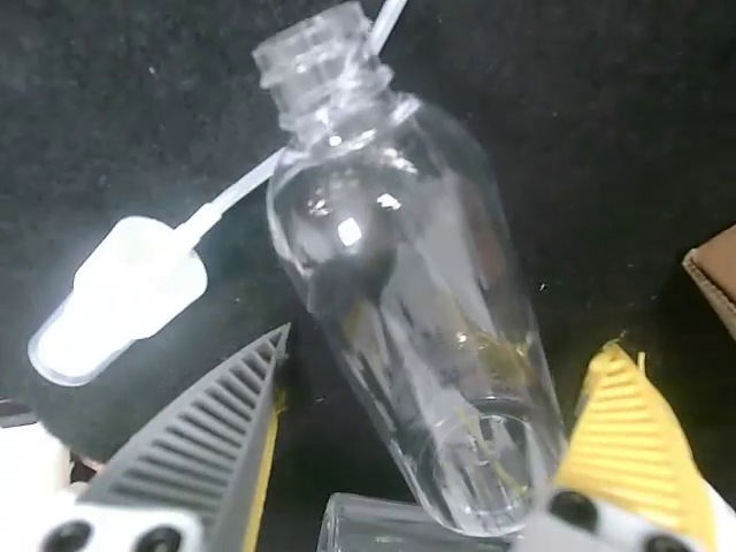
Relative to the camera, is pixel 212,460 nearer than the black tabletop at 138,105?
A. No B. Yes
B

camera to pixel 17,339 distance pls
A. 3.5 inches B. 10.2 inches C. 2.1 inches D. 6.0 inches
D

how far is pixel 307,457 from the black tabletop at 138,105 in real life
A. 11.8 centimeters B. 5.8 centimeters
A

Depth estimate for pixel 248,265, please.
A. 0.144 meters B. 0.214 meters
A

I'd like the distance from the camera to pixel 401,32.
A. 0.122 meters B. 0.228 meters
A

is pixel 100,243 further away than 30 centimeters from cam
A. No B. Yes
A

